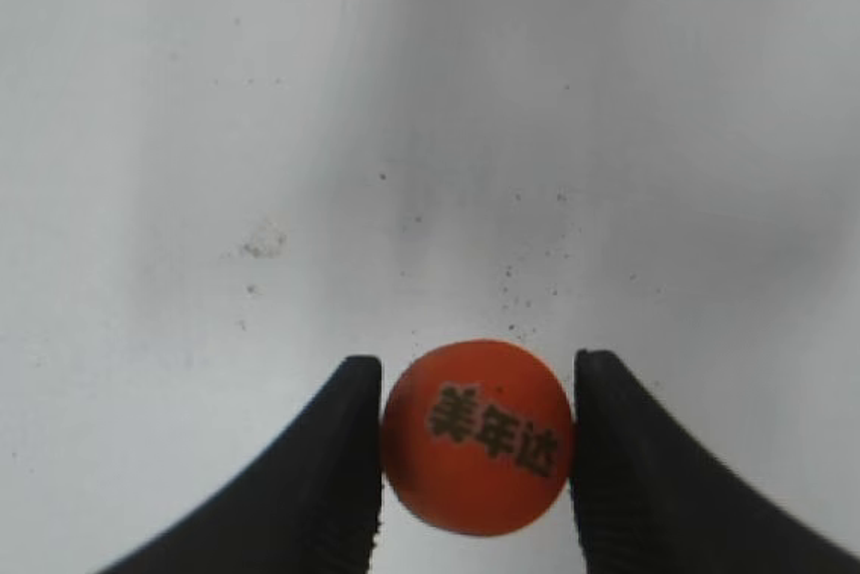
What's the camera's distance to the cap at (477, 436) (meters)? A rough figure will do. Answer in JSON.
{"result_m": 0.10}

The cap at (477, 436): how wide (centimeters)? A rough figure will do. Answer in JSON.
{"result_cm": 3}

